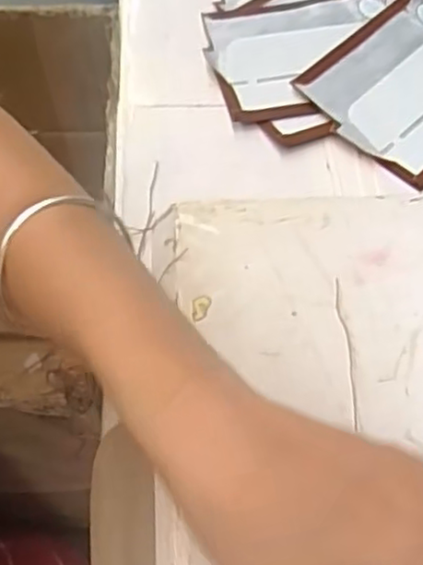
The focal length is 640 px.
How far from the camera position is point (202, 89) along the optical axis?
0.441 meters

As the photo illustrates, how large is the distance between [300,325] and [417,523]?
0.142 metres

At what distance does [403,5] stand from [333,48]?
0.060m

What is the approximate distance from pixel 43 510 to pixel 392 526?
37.1 cm

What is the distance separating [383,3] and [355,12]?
0.86 inches

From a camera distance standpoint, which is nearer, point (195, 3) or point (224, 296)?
point (224, 296)

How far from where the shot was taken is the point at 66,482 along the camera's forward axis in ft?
1.442

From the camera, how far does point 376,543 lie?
0.172m

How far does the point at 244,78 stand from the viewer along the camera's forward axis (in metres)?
0.440

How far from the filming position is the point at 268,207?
13.79 inches

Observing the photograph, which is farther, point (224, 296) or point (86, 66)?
point (86, 66)

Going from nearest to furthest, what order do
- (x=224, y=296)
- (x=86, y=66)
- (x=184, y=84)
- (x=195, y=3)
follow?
(x=224, y=296), (x=184, y=84), (x=195, y=3), (x=86, y=66)

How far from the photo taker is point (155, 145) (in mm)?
414

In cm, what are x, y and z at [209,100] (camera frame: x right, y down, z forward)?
(-0.1, -11.4, 43.7)

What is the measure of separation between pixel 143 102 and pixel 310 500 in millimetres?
320

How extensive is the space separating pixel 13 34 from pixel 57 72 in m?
0.047

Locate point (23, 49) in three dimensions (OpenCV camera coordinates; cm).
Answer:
(-16.4, -19.8, 60.8)

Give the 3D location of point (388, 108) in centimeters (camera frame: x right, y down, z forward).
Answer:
(11.1, -10.6, 42.2)

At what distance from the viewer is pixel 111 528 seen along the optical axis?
0.908ft

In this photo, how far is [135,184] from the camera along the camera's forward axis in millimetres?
394

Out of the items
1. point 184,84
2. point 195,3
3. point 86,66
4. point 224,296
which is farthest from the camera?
point 86,66

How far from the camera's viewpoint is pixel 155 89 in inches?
17.38
